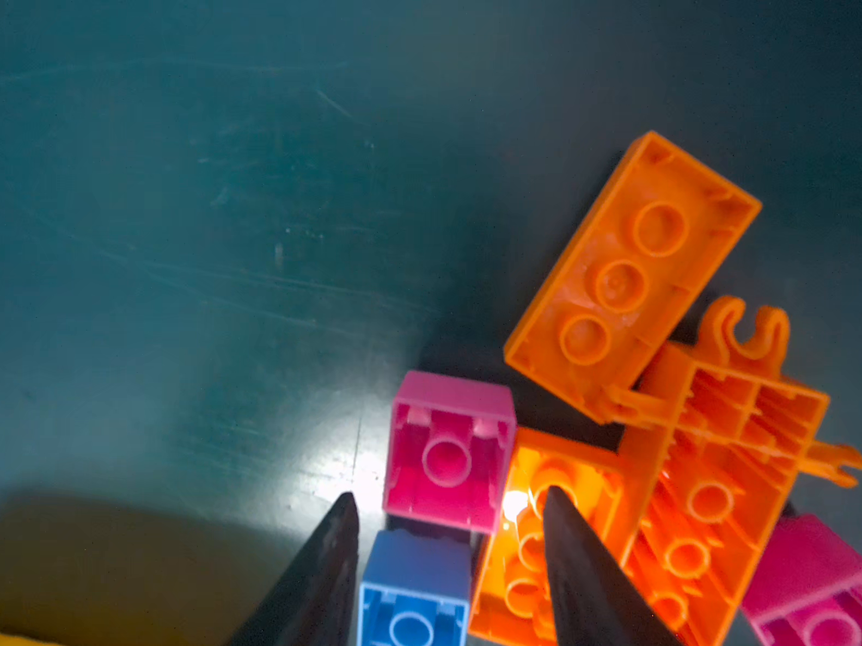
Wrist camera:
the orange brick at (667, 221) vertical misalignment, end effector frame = up by 6.2 cm
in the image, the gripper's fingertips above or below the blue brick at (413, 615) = above
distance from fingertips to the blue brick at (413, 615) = 3.8 cm
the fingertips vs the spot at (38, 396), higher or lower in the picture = lower
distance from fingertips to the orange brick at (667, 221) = 9.1 cm
